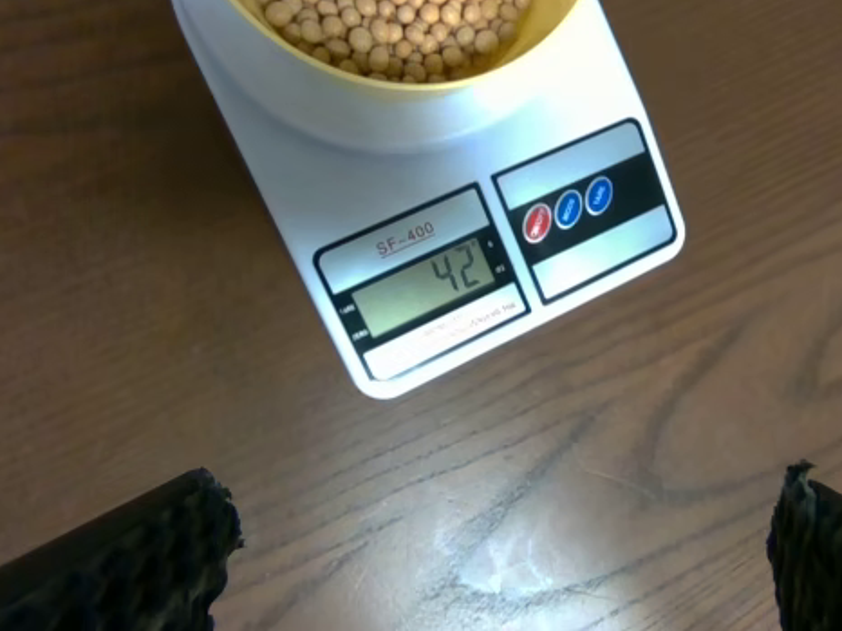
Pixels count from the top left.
(1) From the gripper's perspective, how far above or below its aim is the pale yellow bowl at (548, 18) in cm? Positive means up.
Solution: +7.2
(2) Check whether the end effector's approach axis comes within 4.5 centimeters of the white scale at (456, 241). True or false?
Solution: True.
(3) How far forward until the jaws are level with the white scale in cm?
Solution: 14.1
(4) left or right to line up w/ the pale yellow bowl?
Solution: right
(5) Can you tell how far the pale yellow bowl is from the camera in cm?
Solution: 17.9
